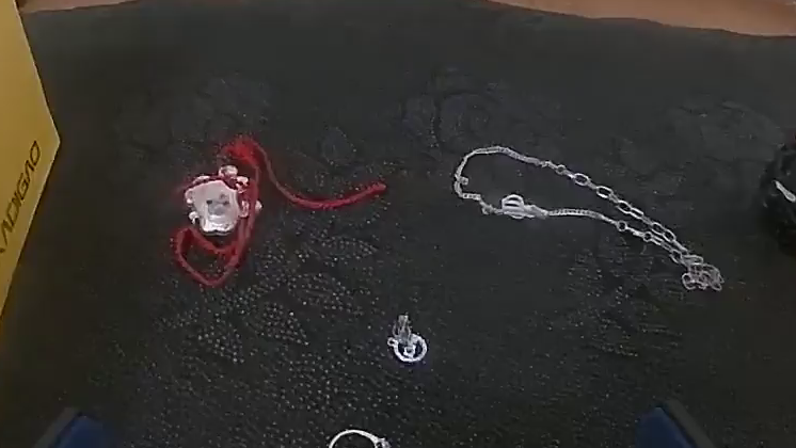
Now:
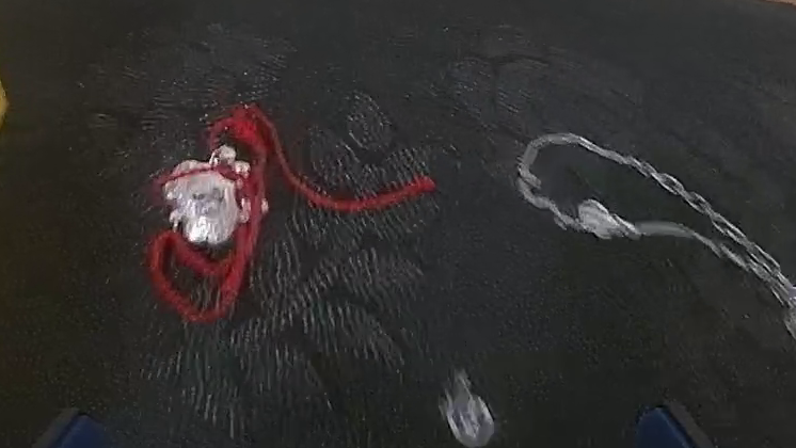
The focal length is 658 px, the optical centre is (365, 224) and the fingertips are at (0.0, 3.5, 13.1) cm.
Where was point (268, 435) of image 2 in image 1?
[261, 363]
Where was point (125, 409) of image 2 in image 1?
[155, 351]
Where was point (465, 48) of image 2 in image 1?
[417, 87]
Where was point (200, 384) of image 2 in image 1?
[212, 330]
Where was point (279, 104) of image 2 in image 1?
[268, 135]
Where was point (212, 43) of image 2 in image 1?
[215, 92]
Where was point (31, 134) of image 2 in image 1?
[78, 163]
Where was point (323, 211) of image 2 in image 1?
[303, 210]
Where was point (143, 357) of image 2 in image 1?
[169, 315]
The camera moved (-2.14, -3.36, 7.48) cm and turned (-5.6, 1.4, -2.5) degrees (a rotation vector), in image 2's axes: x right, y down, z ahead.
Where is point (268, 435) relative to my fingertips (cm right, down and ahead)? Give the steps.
Match in image 1: (261, 363)
Lens distortion: small
Corrected for the turn = (261, 363) rotated by (5.6, -1.4, 2.5) degrees = (242, 292)
Disparity in y = 292 − 435 = -143 px
Pixels from centre = 292 − 224 = 68 px
Depth = (focal length × move down − pixels from centre × move ahead) ÷ disparity = (658 × (-3.36) − 68 × 7.48) ÷ (-143) = (-2210.88 − 508.64) ÷ (-143) = -2719.52 ÷ (-143) = 19.0 cm
Right of the camera ≈ -2.9 cm
Down from the camera ≈ 6.4 cm
Offset = (right, down, depth) − fingertips = (-2.9, 6.4, 19.0) − (0.0, 3.5, 13.1) = (-2.9, 2.9, 5.9) cm
Between the fingers? no
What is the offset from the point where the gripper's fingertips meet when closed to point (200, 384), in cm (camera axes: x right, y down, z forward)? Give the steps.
Match in image 1: (212, 330)
Lens distortion: small
Corrected for the turn = (212, 330) rotated by (5.6, -1.4, 2.5) degrees = (194, 258)
Disparity in y = 258 − 384 = -126 px
Pixels from centre = 258 − 224 = 34 px
Depth = (focal length × move down − pixels from centre × move ahead) ÷ disparity = (658 × (-3.36) − 34 × 7.48) ÷ (-126) = (-2210.88 − 254.32) ÷ (-126) = -2465.2 ÷ (-126) = 19.6 cm
Right of the camera ≈ -5.1 cm
Down from the camera ≈ 5.0 cm
Offset = (right, down, depth) − fingertips = (-5.1, 5.0, 19.6) − (0.0, 3.5, 13.1) = (-5.1, 1.5, 6.5) cm
Between the fingers? no
